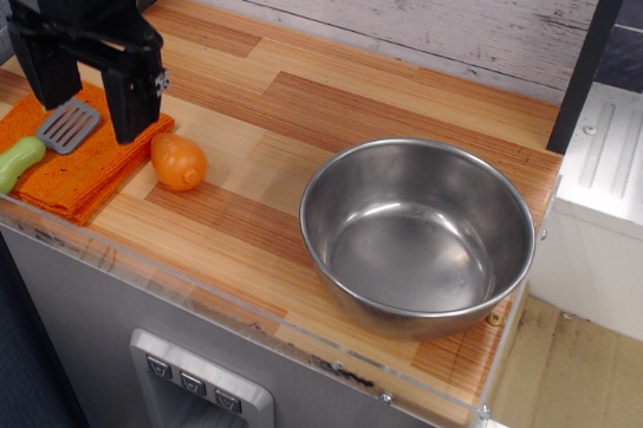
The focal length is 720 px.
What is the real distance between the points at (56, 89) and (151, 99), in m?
0.06
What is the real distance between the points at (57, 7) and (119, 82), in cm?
4.5
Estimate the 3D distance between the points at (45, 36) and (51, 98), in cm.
4.0
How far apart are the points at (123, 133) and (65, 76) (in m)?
0.06
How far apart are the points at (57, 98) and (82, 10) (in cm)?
8.2
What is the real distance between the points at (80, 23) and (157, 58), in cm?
4.0
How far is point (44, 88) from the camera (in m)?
0.39
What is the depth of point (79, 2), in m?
0.33
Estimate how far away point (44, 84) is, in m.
0.39
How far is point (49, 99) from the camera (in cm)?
39.3
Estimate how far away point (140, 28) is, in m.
0.33
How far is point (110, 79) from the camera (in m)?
0.34
